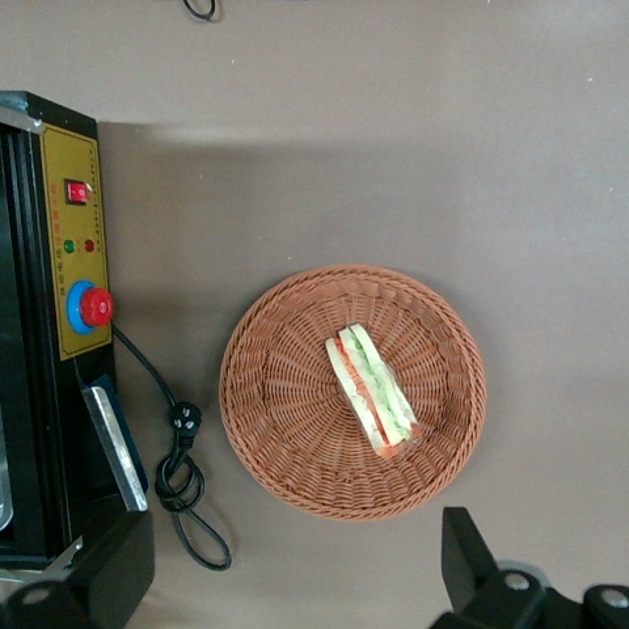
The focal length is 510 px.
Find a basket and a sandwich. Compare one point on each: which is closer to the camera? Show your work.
Basket: pixel (292, 426), depth: about 60.8 cm
Sandwich: pixel (380, 405), depth: about 53.1 cm
Comparison: 53.1 < 60.8
Closer to the camera: sandwich
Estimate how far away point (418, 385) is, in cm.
59.2
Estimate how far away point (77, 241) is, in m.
0.527
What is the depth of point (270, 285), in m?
0.599
